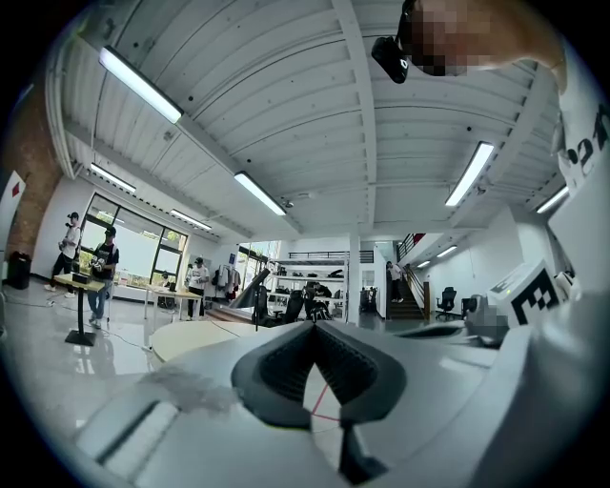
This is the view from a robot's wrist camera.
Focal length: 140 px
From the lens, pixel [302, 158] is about 154 cm away.
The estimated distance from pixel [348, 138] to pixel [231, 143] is 129 cm.
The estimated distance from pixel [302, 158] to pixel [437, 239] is 373 cm.
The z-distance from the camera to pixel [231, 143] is 131 cm.
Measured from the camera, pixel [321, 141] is 130 cm away.
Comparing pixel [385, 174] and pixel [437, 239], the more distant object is pixel [437, 239].
